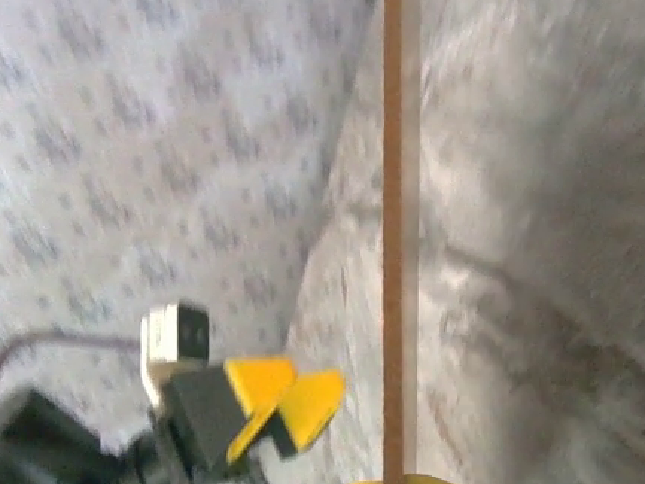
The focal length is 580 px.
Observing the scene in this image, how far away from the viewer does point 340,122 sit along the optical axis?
780 millimetres

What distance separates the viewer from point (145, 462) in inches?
14.68

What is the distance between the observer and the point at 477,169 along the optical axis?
0.451 metres

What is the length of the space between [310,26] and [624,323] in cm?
57.9

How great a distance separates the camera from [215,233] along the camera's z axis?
0.738 meters

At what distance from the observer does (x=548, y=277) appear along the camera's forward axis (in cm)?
35.5

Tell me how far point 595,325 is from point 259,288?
50.9 cm

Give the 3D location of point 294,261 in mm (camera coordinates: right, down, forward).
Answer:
(-36, 27, 779)

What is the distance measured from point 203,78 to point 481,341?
1.570ft

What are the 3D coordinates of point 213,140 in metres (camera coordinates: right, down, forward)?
(-0.128, -0.120, 0.725)

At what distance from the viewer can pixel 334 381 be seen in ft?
1.397

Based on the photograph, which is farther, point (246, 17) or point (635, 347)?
point (246, 17)

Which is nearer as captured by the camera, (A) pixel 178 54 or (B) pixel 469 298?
(B) pixel 469 298

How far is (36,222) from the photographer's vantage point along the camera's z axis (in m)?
0.666

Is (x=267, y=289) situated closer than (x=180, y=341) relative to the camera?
No

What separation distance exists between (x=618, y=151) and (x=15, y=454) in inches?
15.85

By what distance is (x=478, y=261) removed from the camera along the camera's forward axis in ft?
1.387
